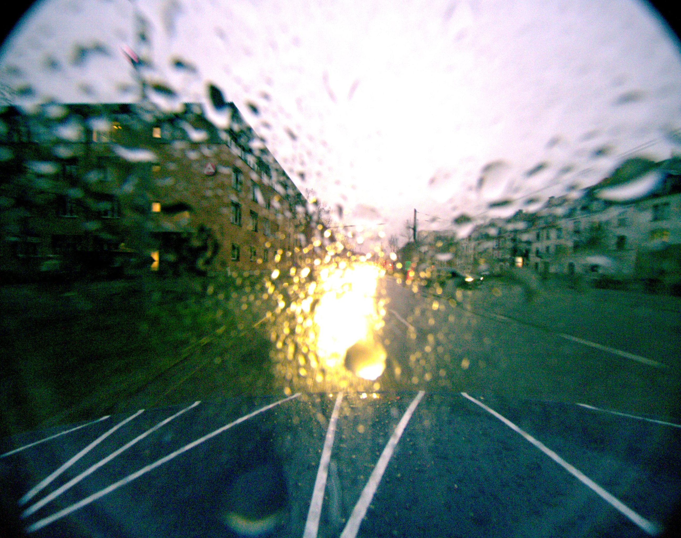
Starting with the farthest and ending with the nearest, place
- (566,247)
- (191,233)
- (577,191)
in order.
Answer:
(577,191), (566,247), (191,233)

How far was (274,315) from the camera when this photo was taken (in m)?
7.85

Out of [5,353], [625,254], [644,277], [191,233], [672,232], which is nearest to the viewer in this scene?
[5,353]

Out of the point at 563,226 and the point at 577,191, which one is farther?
the point at 577,191

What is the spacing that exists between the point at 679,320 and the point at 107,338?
1462 centimetres

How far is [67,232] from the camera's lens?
20.5m

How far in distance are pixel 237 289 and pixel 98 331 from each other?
333 inches

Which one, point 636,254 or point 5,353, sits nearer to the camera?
point 5,353

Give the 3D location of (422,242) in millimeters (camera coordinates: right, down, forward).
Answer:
(8039, -2944, 23939)

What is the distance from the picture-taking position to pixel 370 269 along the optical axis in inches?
1585

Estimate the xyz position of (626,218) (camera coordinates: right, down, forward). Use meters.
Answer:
(41.70, -7.84, 35.07)

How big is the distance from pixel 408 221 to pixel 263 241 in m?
19.3

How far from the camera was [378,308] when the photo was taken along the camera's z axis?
917cm

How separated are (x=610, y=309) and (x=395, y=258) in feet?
126

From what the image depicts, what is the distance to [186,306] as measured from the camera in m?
8.01

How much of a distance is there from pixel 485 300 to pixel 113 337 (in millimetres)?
13023

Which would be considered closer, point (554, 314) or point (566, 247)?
point (554, 314)

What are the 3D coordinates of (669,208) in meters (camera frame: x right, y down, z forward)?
(41.19, -7.93, 30.08)

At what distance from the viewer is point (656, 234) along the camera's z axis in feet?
109

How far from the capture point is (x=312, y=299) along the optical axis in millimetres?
11543

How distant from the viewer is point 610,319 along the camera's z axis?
24.4 ft

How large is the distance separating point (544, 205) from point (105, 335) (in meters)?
74.7

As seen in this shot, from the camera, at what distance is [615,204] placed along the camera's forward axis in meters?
36.4
